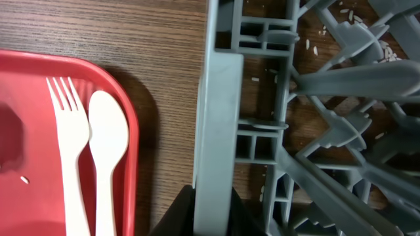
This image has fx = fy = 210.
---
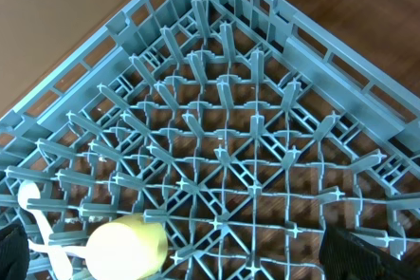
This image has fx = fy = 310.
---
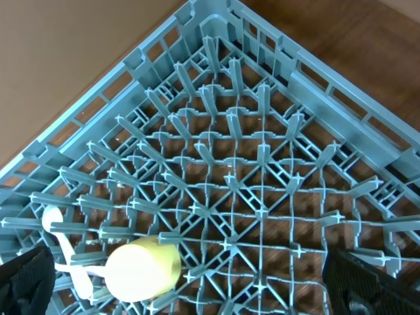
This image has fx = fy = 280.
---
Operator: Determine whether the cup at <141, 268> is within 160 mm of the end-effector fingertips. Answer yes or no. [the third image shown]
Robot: no
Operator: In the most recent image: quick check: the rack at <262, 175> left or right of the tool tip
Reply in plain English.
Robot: From what I can see, right.
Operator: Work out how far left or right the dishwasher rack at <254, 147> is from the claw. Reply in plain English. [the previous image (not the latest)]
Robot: Probably 97 mm right.
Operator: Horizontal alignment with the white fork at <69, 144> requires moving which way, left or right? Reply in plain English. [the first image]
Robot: The answer is left.
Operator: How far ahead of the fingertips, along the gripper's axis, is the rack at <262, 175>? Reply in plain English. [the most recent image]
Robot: 255 mm forward.
